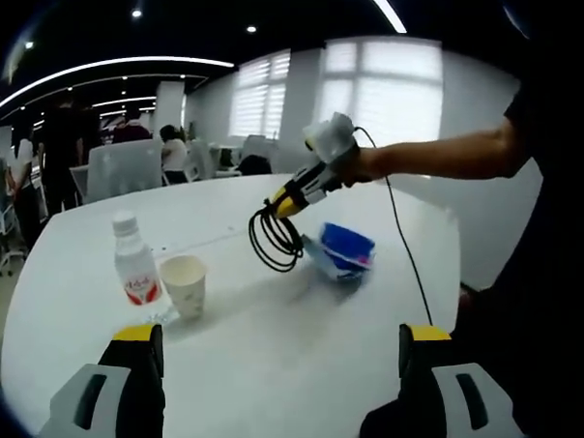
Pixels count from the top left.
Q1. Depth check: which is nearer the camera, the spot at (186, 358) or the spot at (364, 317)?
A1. The spot at (186, 358).

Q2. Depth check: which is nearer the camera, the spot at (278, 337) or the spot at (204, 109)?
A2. The spot at (278, 337).

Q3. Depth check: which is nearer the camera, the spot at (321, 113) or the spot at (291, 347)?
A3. The spot at (291, 347).

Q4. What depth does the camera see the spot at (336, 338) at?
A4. 0.266m.

